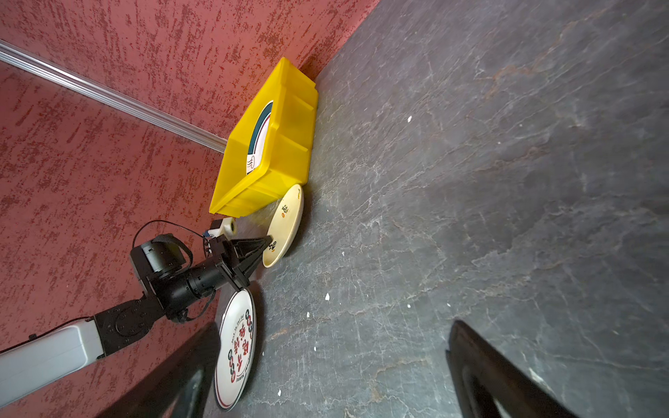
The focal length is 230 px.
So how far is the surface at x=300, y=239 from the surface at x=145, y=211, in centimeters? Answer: 54.7 centimetres
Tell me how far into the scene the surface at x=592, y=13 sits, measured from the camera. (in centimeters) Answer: 17.5 centimetres
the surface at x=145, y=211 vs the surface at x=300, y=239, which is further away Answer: the surface at x=145, y=211
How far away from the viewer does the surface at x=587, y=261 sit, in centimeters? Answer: 14.3 centimetres
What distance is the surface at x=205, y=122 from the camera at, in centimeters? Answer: 78.5 centimetres
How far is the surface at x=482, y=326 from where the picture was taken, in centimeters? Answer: 17.5 centimetres
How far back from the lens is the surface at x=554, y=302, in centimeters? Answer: 15.0 centimetres
